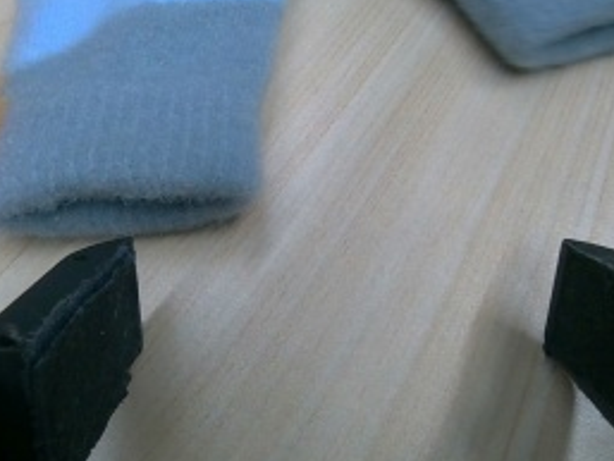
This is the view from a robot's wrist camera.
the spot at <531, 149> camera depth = 12.6 centimeters
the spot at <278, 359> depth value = 10.1 centimeters
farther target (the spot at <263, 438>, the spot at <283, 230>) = The spot at <283, 230>
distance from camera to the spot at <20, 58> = 12.6 centimeters
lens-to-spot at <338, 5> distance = 15.0 centimeters
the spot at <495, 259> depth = 11.2 centimeters
